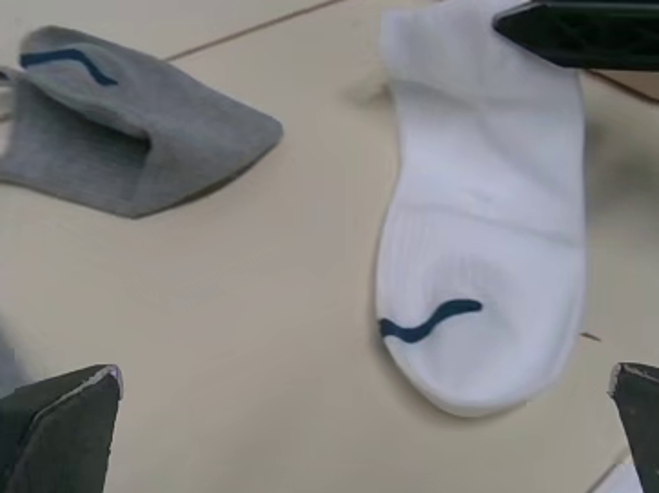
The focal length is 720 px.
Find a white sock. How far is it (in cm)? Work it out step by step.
Pixel: (480, 260)
Edges: (391, 205), (583, 205)
Size in the image = 583 - 391 = 192 px
Real size ≈ 8.3 cm
Distance = focal length × real size / size in the image = 720 × 8.3 / 192 = 31.1 cm
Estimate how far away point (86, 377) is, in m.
0.09
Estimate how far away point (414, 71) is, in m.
0.32
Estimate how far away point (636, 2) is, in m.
0.25
